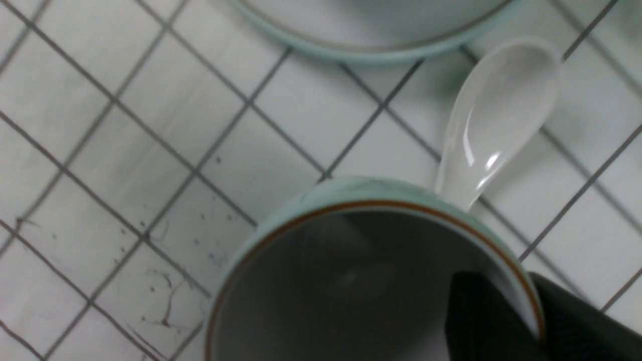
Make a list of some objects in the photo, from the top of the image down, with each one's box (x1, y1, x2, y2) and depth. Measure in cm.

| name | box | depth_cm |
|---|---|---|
| light green plate | [231, 0, 520, 63] | 19.3 |
| white ceramic spoon | [435, 39, 562, 211] | 19.8 |

